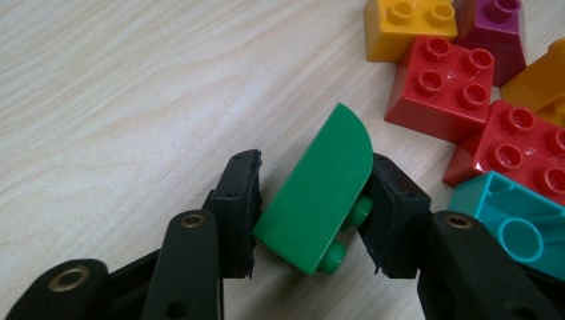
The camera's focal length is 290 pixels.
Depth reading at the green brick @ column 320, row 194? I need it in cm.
8.1cm
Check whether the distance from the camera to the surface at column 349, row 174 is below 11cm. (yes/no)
yes
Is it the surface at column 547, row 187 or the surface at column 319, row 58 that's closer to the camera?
the surface at column 547, row 187
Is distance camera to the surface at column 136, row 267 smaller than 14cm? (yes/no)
yes
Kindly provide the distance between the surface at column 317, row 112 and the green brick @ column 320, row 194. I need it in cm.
5.4cm
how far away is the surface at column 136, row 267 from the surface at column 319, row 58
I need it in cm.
11.1cm
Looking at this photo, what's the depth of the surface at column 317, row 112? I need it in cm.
12.5cm
